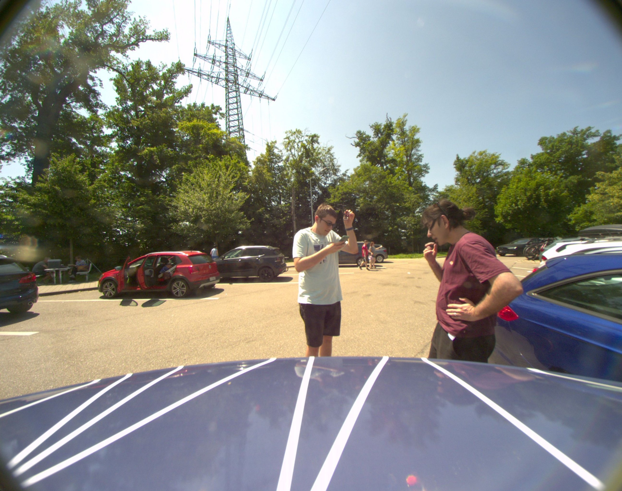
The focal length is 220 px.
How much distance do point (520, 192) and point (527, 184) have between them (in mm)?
2738

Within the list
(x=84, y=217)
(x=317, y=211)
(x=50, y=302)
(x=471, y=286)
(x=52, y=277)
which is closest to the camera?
(x=471, y=286)

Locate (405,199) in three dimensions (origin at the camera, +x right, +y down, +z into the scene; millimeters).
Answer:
(12023, -6195, 28139)

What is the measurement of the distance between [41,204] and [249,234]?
13.1m

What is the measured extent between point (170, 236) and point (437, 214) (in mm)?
35102

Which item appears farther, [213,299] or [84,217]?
[84,217]

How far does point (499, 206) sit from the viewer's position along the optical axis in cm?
2808

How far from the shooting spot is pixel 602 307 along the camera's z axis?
1.27m

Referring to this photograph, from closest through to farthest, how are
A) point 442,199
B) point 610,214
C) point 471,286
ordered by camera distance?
point 471,286 < point 610,214 < point 442,199

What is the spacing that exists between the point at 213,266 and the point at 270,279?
250 cm

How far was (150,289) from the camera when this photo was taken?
6806 mm

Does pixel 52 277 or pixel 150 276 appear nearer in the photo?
pixel 150 276

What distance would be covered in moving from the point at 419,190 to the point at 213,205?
30.7 metres

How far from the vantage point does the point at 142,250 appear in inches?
788

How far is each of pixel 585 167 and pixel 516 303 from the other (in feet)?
236

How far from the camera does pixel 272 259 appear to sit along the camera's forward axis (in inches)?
378

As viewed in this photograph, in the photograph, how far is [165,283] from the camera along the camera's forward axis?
7.08 meters

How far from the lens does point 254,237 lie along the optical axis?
916 inches

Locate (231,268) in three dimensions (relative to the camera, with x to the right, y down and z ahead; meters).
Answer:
(-3.53, 0.88, 9.55)

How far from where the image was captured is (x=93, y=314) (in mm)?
5867

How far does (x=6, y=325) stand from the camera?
5.22 meters

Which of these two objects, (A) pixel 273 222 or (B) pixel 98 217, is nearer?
(B) pixel 98 217

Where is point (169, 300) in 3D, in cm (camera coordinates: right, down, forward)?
(-478, 174, 730)
